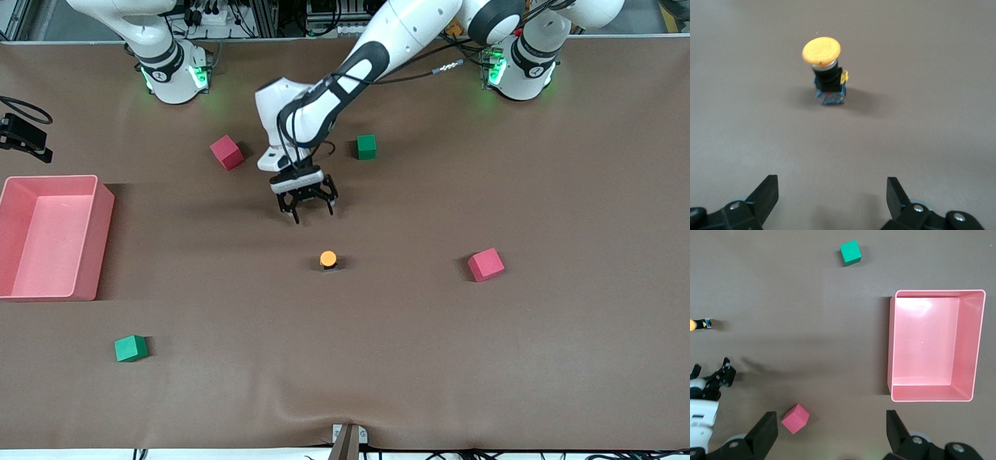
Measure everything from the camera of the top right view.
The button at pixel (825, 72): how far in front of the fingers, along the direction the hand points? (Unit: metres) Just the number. 0.036
